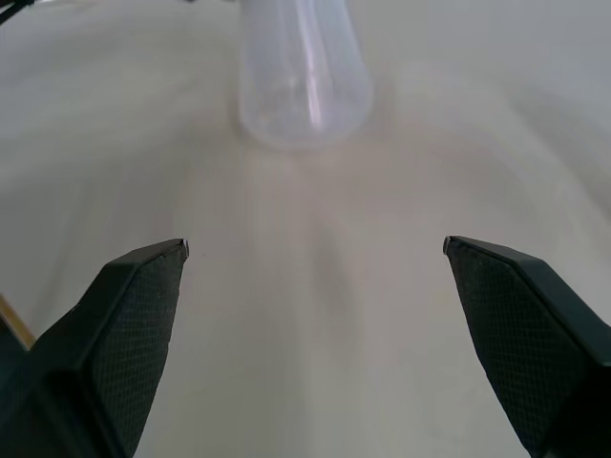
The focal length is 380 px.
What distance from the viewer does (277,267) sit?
0.657 feet

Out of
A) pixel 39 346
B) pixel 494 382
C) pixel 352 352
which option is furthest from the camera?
pixel 352 352

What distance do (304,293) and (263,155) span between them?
4.00 inches

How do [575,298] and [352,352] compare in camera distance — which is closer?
[575,298]

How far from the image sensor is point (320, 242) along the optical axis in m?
0.211

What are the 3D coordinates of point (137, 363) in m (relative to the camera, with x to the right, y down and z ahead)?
(-0.030, 0.025, 0.069)

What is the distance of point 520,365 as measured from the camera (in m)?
0.069

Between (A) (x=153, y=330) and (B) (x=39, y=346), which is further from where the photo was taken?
(A) (x=153, y=330)

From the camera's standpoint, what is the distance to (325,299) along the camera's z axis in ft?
0.626

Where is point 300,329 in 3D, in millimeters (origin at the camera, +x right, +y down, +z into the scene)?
(0, 49, 181)

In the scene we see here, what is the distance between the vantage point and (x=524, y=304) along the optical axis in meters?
0.068

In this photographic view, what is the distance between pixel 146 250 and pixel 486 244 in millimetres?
80

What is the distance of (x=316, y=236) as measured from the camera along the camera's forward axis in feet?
0.700

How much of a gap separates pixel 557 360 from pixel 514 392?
0.047 ft

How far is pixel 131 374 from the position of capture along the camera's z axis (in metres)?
0.067

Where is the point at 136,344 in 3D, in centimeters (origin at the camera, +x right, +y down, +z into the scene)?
(-3.0, 2.1, 6.9)

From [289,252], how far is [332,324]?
0.152 ft

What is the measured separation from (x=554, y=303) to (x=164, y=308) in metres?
0.078

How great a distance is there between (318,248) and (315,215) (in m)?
0.024

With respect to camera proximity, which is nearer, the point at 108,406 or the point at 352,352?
the point at 108,406

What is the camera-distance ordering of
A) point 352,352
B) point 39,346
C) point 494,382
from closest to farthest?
1. point 39,346
2. point 494,382
3. point 352,352

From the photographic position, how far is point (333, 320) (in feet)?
0.606

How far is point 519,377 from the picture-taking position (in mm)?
69
